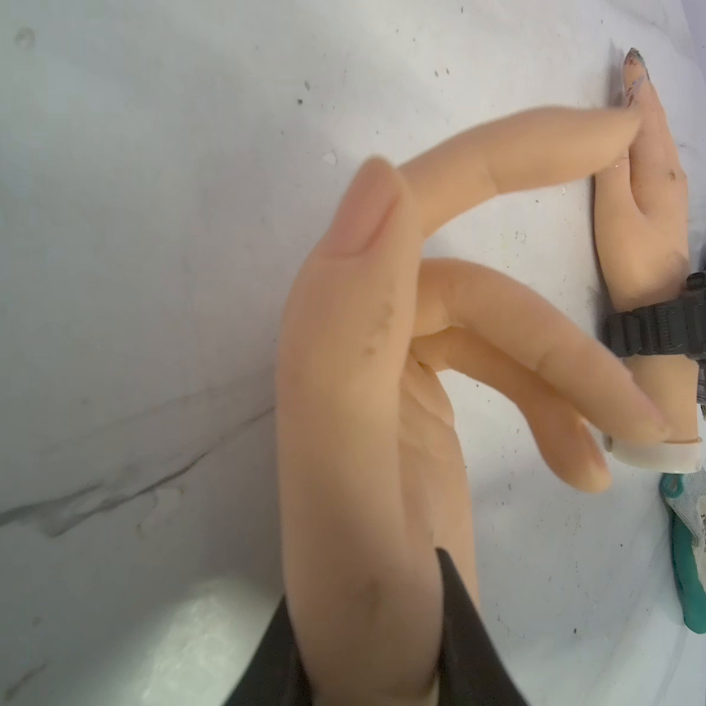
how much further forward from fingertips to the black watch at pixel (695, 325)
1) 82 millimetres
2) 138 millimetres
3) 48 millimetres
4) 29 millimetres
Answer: 2
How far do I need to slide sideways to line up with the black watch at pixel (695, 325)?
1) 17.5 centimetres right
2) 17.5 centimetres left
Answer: 1
